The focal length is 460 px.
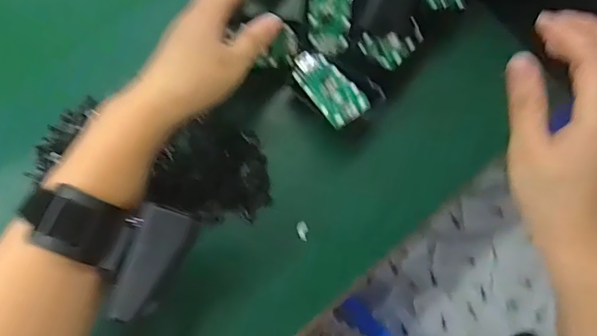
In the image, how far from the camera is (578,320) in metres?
0.29

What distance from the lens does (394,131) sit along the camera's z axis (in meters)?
0.39

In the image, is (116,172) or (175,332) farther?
(175,332)

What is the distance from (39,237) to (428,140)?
289 mm

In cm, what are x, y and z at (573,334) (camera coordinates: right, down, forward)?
(16.6, 10.1, 29.4)

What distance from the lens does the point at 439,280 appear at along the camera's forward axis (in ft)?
2.02

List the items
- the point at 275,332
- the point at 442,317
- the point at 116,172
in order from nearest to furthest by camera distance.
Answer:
1. the point at 116,172
2. the point at 275,332
3. the point at 442,317

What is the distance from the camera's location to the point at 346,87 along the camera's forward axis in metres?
0.35

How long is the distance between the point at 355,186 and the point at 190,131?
0.14 metres

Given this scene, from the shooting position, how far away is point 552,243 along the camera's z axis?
0.941ft

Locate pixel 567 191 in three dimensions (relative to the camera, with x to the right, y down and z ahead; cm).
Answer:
(15.4, 1.3, 27.6)

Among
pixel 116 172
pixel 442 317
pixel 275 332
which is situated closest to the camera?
pixel 116 172

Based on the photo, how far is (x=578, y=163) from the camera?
27.1 centimetres

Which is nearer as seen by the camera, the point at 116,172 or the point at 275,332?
the point at 116,172

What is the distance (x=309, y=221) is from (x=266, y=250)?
40mm

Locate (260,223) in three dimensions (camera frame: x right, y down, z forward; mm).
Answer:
(-31, 44, 365)

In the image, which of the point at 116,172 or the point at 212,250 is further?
the point at 212,250

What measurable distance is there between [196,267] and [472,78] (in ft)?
0.88

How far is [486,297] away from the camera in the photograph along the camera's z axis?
0.61 m

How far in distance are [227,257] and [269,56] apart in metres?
0.16

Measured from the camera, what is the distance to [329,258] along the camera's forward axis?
36.2 centimetres

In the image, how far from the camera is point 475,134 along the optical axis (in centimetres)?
37.7

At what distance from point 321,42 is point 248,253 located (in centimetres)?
17.9
